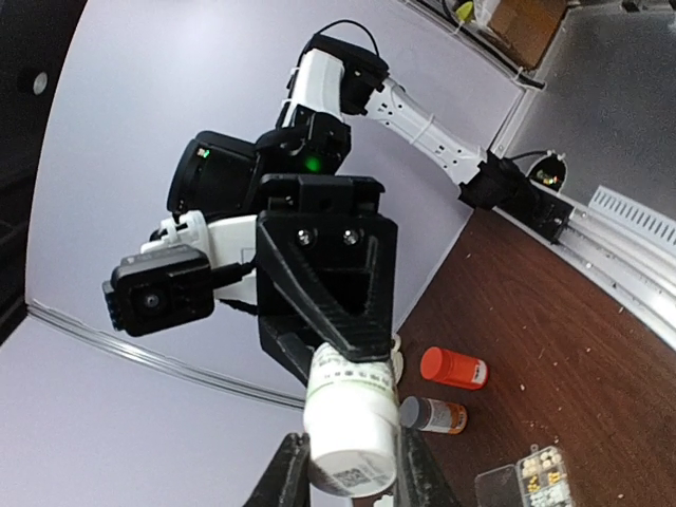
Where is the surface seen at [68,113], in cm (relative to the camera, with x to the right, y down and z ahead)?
(-59.4, -32.0, 54.8)

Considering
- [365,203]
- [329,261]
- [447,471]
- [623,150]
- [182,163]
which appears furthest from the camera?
[447,471]

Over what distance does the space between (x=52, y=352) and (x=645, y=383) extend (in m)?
1.175

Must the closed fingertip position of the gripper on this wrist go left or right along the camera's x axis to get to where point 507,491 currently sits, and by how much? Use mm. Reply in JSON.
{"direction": "right", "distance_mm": 226}

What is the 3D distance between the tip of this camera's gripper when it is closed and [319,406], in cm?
1.6

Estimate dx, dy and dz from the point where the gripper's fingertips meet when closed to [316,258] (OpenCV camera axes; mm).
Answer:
(-15, -55, 60)

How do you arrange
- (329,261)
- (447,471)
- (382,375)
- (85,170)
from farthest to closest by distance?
1. (85,170)
2. (447,471)
3. (329,261)
4. (382,375)

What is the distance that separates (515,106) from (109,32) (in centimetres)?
87.5

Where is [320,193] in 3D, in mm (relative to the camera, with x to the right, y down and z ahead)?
(-13, -33, 167)

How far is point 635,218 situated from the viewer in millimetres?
370

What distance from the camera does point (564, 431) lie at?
1.208 feet

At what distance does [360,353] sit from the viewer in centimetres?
10.8

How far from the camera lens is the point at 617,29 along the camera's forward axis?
437mm

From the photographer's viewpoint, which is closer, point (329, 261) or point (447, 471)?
point (329, 261)

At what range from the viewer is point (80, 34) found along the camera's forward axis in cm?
47.5

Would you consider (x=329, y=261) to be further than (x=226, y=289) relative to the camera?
No

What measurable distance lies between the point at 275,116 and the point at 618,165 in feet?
1.993

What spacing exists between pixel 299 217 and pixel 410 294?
0.747 m

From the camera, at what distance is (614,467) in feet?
0.930

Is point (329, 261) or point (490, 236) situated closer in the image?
point (329, 261)

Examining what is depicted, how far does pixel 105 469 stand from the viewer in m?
0.535

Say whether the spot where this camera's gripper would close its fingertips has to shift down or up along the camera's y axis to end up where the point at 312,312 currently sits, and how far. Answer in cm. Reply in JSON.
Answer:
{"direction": "up", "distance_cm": 3.6}

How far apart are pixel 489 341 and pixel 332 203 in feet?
1.612

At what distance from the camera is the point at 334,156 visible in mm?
274

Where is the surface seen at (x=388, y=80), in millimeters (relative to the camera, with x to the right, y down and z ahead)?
(58, -262, 462)

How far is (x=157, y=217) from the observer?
27.39 inches

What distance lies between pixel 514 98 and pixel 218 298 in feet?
2.550
